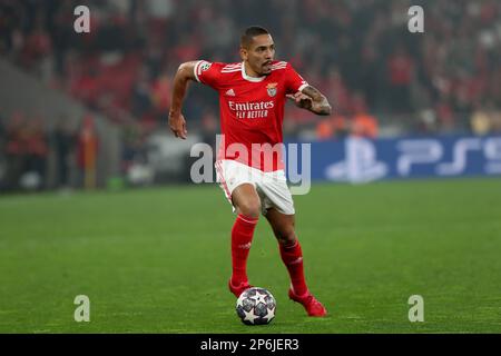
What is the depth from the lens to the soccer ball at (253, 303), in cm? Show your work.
Opposite edges: (235, 305), (276, 305)
Physical size across the line of sight ≈ 26.1 cm
Size in pixels = 276 - 235 = 41 px
Focal length ≈ 1130 px
Depth = focal length * physical size / size in pixels = 1130 * 26.1 / 41 = 719.3 cm
